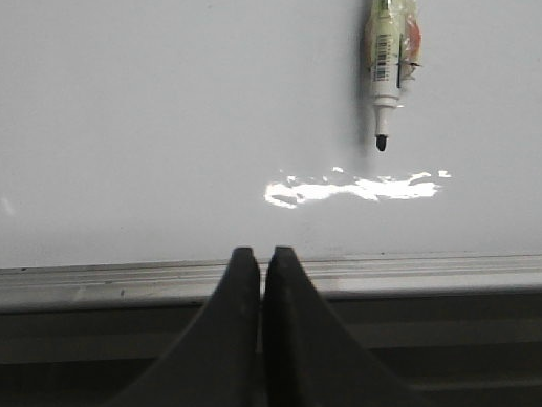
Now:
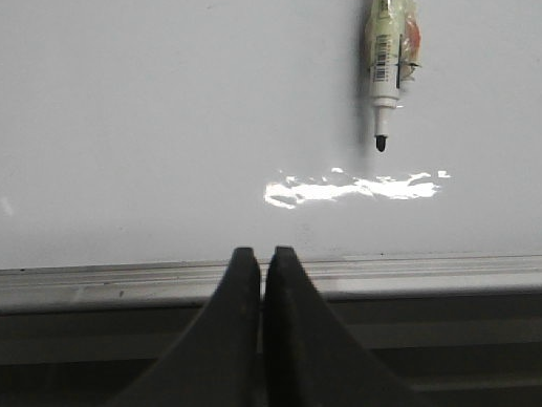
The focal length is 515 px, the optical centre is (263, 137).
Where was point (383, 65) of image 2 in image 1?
[383, 65]
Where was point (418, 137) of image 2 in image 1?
[419, 137]
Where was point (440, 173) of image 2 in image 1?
[441, 173]
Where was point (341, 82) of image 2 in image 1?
[341, 81]
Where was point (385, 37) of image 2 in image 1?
[385, 36]
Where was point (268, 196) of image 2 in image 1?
[269, 196]
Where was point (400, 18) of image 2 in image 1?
[401, 17]
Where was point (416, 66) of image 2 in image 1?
[417, 66]
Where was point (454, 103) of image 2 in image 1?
[454, 102]
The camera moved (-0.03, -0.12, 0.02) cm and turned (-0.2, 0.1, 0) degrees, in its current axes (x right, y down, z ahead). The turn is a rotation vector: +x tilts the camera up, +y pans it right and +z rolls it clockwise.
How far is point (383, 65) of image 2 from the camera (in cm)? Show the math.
Match in image 1: (383, 65)
Lens distortion: small
Without the rotation = (383, 65) rotated by (0.2, -0.1, 0) degrees = (382, 63)
Parallax in y = 63 - 65 = -2 px, too small to triangulate
Depth: about 25.4 cm
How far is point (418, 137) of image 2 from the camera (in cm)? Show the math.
Match in image 1: (419, 137)
Lens distortion: small
Without the rotation = (419, 137) rotated by (0.2, -0.1, 0) degrees = (418, 135)
Parallax in y = 135 - 137 = -2 px, too small to triangulate
Depth: about 27.5 cm
